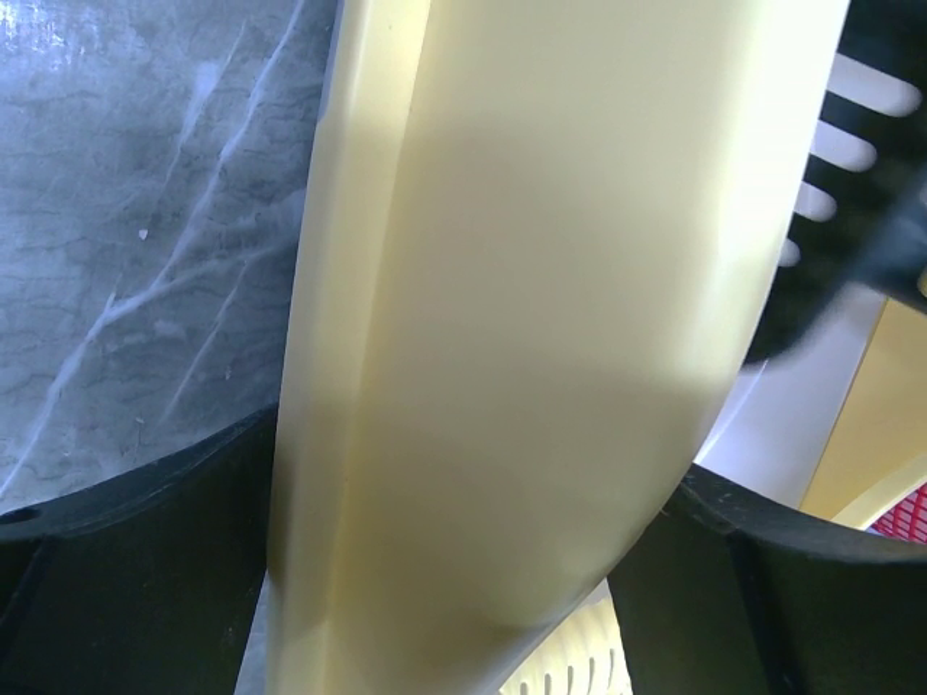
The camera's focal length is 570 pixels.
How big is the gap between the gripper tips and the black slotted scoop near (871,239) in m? I estimate 0.119 metres.
